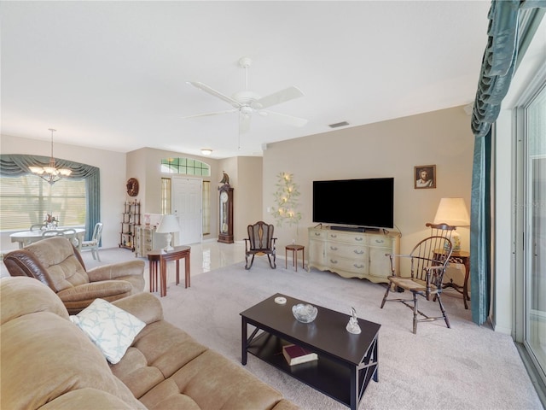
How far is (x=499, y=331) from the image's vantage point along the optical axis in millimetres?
2410

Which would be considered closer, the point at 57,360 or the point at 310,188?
the point at 57,360

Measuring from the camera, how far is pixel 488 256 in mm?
2619

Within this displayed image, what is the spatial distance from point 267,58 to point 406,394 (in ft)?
9.61

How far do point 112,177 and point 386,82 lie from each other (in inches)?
266

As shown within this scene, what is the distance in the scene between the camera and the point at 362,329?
1770 mm

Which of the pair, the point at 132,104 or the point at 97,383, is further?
the point at 132,104

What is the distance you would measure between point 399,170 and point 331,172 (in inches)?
46.8

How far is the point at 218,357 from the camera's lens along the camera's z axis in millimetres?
1378

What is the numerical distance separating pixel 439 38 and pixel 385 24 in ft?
1.77

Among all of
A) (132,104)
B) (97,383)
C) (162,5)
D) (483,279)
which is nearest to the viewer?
(97,383)

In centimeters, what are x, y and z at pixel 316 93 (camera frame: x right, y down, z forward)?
(55, -139, 299)

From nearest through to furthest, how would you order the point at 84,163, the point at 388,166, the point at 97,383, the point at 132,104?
the point at 97,383 → the point at 132,104 → the point at 388,166 → the point at 84,163

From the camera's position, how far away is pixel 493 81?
1.51 metres

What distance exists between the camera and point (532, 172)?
7.00 feet

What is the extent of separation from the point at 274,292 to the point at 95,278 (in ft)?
7.06

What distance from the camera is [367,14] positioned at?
5.71ft

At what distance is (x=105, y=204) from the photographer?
248 inches

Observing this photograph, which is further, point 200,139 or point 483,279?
point 200,139

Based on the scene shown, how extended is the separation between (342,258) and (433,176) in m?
1.86

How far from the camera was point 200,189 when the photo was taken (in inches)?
290

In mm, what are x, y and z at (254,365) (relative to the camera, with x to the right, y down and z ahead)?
(-149, 1300, 1938)

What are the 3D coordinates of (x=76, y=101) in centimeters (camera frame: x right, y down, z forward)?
(-265, -140, 322)
